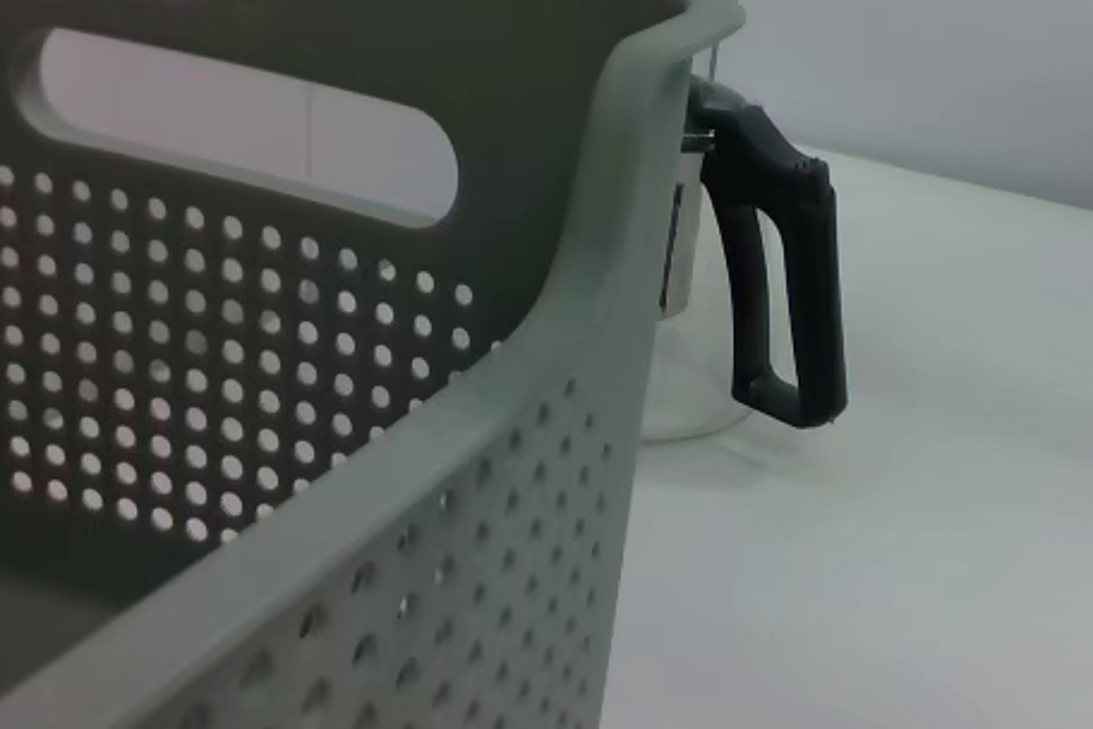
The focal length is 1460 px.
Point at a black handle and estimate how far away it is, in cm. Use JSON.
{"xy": [751, 171], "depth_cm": 46.6}
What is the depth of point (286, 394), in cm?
34.5
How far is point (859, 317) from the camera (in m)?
0.641
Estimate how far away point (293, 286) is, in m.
0.335
